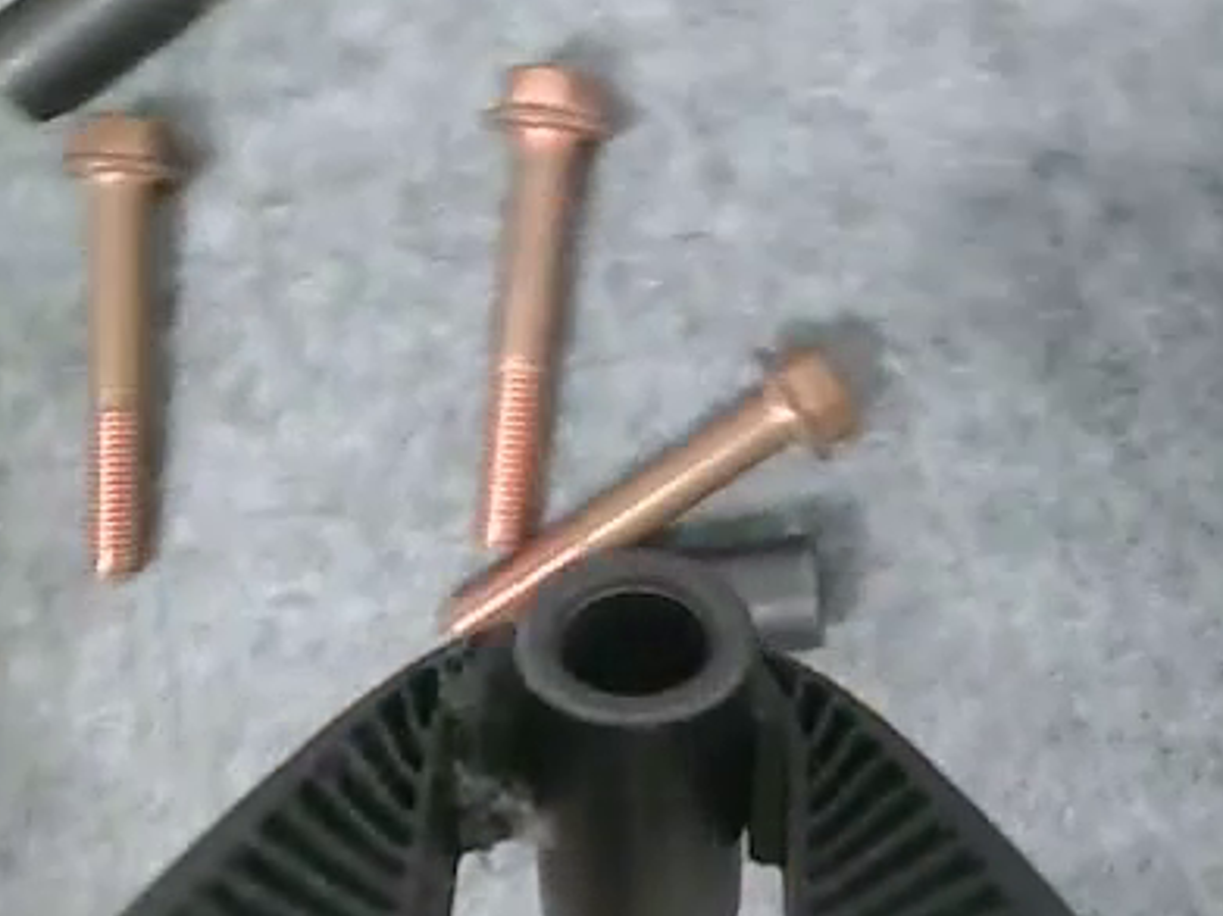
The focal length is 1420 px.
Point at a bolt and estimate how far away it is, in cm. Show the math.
Location: (552, 110)
Opposite edges: (533, 527), (550, 68)
Size in the image = sqrt((550 - 533)^2 + (527 - 68)^2) = 459 px
True size ≈ 7.2 cm
Depth = focal length * true size / size in the image = 1420 * 7.2 / 459 = 22.3 cm
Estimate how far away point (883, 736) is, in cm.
11.4
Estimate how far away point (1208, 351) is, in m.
0.215
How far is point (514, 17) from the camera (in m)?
0.231
